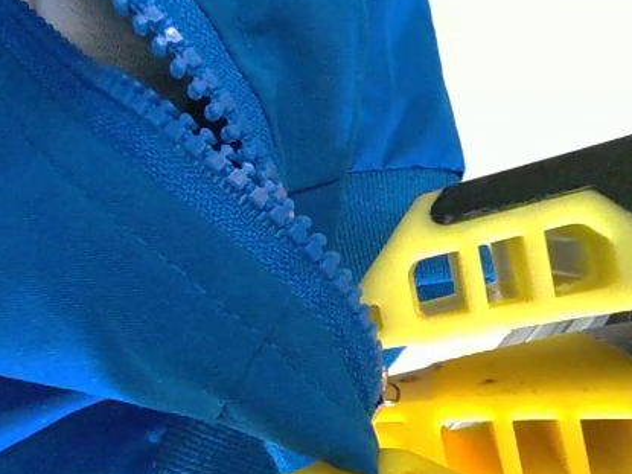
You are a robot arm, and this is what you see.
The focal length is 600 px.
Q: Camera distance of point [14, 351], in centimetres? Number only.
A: 9.5
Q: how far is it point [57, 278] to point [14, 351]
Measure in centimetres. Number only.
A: 1.5
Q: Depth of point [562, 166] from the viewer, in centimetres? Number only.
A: 9.1
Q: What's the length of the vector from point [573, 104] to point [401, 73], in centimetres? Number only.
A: 15.6
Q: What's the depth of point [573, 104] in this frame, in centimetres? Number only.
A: 32.2
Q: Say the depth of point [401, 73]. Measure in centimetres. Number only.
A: 21.4
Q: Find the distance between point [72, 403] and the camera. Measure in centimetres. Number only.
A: 13.3
